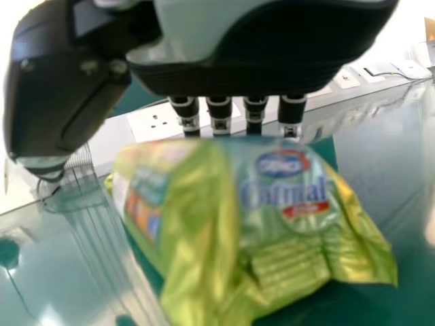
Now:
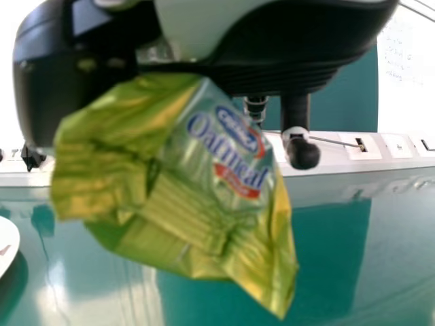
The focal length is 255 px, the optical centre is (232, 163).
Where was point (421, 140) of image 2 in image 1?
[364, 68]
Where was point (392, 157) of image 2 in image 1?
[341, 88]
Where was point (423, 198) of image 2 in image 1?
[385, 115]
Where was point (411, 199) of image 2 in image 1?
[374, 119]
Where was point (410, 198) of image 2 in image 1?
[373, 118]
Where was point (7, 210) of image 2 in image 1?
out of view
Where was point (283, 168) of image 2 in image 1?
[239, 126]
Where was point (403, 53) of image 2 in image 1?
out of view
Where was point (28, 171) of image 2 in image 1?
out of view
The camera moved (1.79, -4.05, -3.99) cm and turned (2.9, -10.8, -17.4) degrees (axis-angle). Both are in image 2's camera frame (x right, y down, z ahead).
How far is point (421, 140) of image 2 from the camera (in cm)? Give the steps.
Match in image 1: (364, 68)
Lens distortion: too large to triangulate
Depth ~ 73.6 cm
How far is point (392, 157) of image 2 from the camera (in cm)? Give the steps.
Match in image 1: (341, 88)
Lens distortion: too large to triangulate
Depth ~ 65.0 cm
